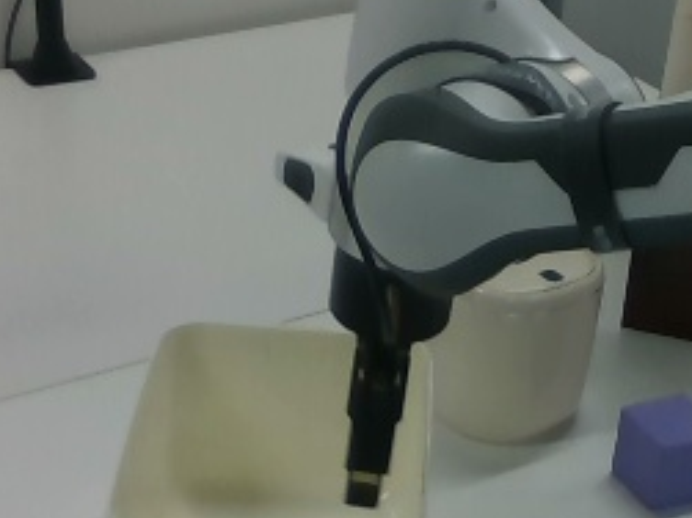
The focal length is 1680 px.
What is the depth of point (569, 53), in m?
0.87
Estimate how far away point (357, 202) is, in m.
0.81
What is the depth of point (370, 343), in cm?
99.0
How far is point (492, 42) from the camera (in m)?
0.87
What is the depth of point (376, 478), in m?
1.02
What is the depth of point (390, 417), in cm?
98.0
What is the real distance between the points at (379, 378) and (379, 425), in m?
0.03
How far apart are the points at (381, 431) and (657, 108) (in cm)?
31.9
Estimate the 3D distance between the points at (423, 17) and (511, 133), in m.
0.13
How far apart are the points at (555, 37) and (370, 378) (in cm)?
24.3
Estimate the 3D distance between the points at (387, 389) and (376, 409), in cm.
1.3
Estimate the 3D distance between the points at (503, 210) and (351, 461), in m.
0.27
